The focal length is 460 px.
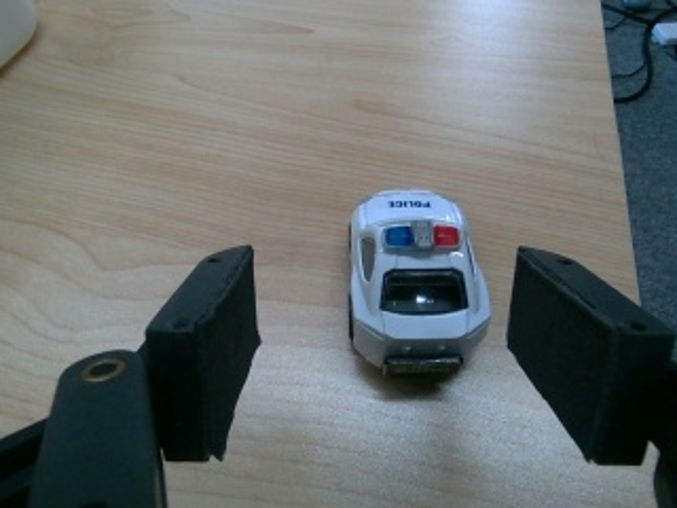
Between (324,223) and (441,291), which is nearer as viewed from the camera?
(441,291)

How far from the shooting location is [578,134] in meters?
0.199

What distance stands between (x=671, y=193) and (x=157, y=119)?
1.112 m

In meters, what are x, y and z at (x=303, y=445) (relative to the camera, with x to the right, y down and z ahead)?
(-0.010, 0.056, 0.135)

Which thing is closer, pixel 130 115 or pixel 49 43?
pixel 130 115

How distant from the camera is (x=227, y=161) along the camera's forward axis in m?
0.198

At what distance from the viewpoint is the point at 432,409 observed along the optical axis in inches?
5.46

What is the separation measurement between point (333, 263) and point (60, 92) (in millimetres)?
170

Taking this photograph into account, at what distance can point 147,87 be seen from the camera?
0.227 meters

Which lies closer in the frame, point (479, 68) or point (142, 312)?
point (142, 312)

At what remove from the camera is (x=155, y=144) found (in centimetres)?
20.5

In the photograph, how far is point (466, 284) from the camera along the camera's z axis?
0.416ft

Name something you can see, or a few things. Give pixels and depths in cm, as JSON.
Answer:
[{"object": "table", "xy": [161, 159], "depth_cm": 20.0}, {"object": "toy police car", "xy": [415, 284], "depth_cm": 13.0}]

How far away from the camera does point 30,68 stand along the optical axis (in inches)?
9.39

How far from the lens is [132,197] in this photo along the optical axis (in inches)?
7.43

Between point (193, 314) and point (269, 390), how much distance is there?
80mm

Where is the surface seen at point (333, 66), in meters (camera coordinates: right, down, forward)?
(-0.002, -0.094, 0.231)

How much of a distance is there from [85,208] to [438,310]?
147 millimetres
